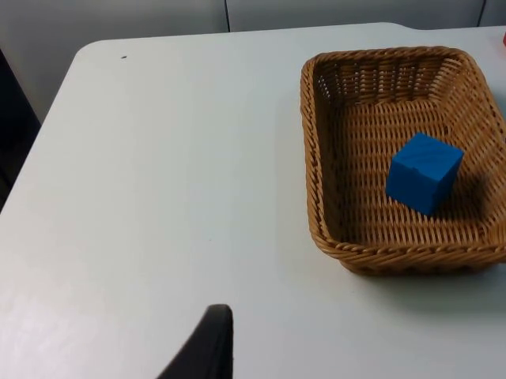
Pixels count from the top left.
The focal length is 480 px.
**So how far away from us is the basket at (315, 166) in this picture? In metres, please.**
The depth is 0.475 m.

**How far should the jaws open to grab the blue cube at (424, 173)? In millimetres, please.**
Around 67 mm across.

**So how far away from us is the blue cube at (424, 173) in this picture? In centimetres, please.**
45.9 cm or so.

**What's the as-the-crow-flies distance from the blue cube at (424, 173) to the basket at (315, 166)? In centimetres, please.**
10.1 cm

